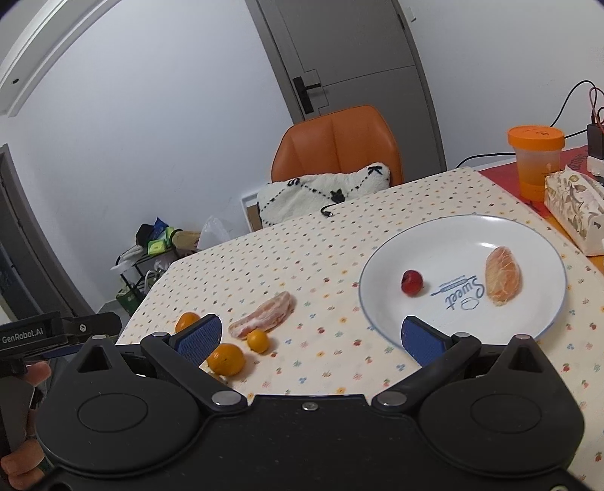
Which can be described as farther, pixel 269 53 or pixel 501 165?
pixel 269 53

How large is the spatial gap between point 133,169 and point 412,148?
191.4 cm

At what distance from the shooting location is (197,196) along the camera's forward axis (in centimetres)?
177.7

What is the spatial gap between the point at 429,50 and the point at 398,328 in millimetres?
1612

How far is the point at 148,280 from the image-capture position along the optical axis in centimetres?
169.6

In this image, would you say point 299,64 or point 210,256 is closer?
point 210,256

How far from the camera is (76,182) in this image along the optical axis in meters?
1.669

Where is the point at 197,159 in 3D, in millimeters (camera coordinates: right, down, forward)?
(-732, -586, 1658)

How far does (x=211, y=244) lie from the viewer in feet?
5.418

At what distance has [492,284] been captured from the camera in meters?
0.227

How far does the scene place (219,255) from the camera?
0.549 meters

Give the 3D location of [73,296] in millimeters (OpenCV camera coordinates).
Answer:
(-2228, 436, 1929)

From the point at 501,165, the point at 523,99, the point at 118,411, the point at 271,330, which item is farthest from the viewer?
the point at 523,99

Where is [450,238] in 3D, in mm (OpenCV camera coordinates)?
(164, -14, 302)

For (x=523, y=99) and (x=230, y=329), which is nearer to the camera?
(x=230, y=329)

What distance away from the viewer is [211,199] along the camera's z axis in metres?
1.787

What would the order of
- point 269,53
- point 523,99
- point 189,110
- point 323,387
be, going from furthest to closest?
point 189,110 → point 269,53 → point 523,99 → point 323,387

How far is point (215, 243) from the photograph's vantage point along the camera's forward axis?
1650 mm

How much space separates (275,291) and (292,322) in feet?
0.241

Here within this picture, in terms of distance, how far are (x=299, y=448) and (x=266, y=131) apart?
5.721 feet

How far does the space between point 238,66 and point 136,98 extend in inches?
29.14

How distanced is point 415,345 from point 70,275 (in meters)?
2.947

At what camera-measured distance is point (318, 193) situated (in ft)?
2.891
